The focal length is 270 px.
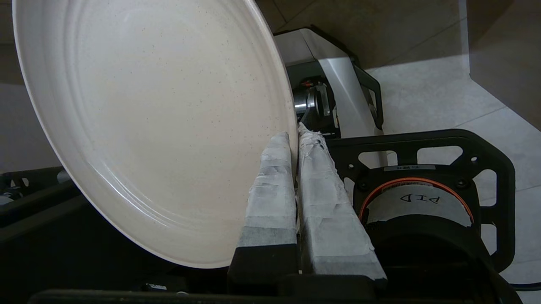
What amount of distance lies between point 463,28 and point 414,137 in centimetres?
79.2

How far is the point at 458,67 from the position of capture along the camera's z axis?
84.8 cm

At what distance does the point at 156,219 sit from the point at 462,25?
3.206 ft

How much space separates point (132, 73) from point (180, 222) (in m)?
0.107

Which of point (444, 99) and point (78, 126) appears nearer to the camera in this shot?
point (78, 126)

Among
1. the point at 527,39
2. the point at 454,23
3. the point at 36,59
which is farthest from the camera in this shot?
the point at 454,23

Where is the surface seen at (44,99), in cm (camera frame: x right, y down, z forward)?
(-15.4, -3.6, 18.4)

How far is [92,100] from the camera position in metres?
0.191

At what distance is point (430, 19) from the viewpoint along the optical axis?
819mm

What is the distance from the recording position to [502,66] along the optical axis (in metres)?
0.572

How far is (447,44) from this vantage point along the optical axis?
83.1cm

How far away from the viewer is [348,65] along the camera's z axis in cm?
75.3

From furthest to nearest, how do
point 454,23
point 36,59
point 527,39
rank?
point 454,23 → point 527,39 → point 36,59

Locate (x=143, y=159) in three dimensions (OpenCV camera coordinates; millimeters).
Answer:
(-94, 5, 200)

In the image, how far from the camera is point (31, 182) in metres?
0.488

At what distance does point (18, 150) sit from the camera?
872mm

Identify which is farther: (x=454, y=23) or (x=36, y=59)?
(x=454, y=23)

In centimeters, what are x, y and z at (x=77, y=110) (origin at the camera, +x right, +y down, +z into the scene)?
(-13.9, -3.0, 19.4)

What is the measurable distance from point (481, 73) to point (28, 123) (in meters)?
1.361

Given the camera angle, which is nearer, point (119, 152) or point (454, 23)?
point (119, 152)

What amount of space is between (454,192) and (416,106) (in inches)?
33.49

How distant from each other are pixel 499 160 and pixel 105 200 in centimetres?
30.7

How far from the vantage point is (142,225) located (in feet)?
0.653
